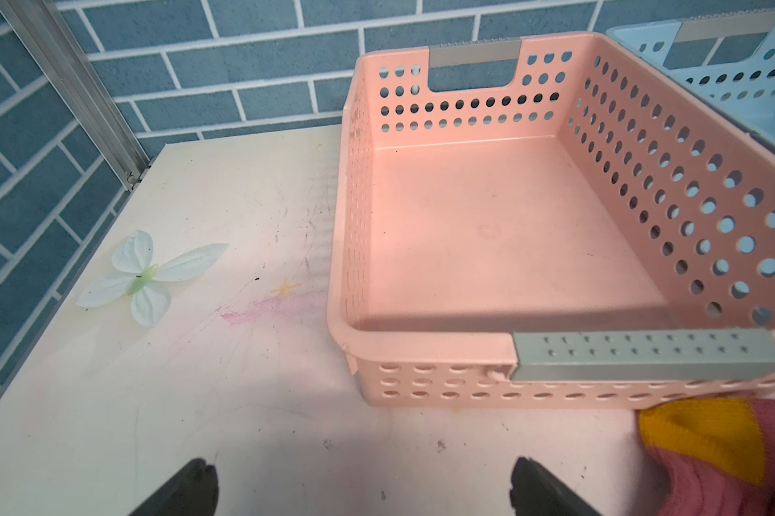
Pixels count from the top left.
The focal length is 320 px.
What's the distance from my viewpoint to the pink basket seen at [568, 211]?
10.2in
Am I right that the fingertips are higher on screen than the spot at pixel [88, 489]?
Yes
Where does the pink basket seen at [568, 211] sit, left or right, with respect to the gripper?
Right
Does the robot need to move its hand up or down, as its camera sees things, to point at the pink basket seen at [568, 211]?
Up
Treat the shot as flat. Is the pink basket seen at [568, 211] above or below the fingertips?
Above
